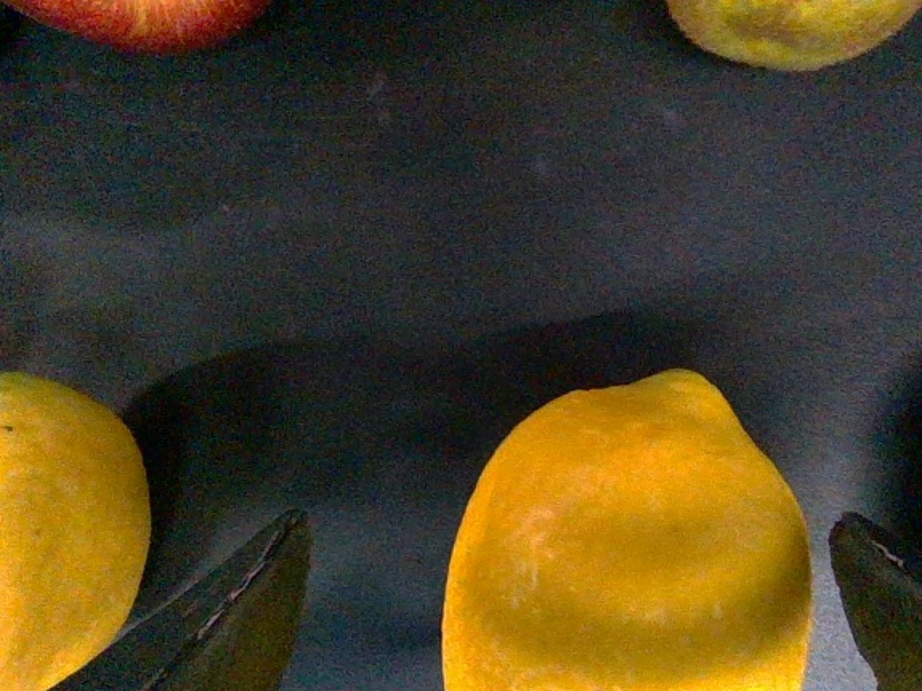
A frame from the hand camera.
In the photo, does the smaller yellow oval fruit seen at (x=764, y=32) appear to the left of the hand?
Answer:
No.
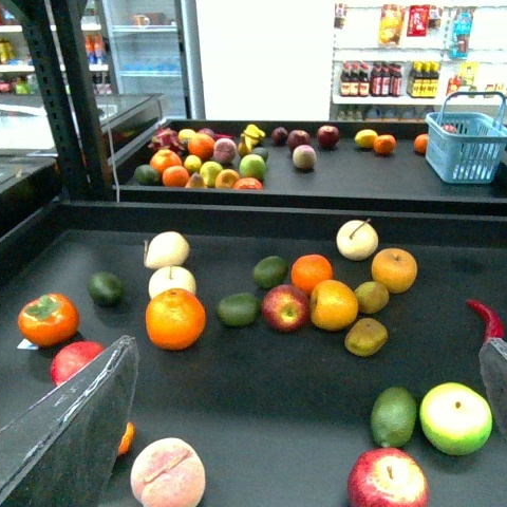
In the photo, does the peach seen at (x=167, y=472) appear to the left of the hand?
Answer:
Yes.
